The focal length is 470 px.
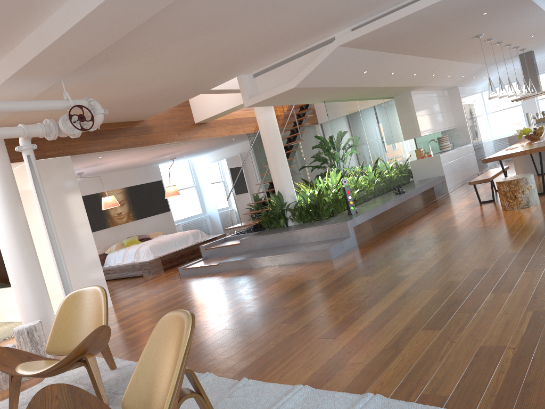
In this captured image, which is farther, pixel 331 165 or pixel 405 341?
pixel 331 165

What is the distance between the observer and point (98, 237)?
1086 cm

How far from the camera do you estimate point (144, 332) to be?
4932 millimetres

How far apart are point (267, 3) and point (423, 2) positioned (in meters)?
1.81

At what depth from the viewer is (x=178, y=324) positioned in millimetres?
2073

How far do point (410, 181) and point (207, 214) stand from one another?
19.9 ft

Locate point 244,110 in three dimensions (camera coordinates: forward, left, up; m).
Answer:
(9.98, 0.59, 1.99)

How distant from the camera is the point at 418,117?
33.2 feet

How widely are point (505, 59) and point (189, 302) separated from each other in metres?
9.51

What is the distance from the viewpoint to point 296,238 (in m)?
7.16

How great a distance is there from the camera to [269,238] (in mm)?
7480

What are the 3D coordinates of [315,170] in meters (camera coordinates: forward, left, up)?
(11.90, -1.08, 0.87)

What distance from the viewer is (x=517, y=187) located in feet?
20.2

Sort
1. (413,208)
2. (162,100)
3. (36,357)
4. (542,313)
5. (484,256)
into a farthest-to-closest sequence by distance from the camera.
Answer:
(413,208) → (162,100) → (484,256) → (36,357) → (542,313)

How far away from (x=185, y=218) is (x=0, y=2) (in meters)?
10.2

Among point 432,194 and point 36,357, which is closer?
point 36,357

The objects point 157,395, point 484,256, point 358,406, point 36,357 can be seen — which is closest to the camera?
point 157,395

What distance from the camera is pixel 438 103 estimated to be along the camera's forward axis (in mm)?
11295

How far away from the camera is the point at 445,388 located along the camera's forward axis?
90.8 inches

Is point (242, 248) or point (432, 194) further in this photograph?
point (432, 194)

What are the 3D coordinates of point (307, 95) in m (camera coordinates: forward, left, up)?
(6.98, -0.52, 1.61)

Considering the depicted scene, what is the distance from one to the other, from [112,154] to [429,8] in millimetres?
5779

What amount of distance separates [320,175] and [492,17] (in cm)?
529
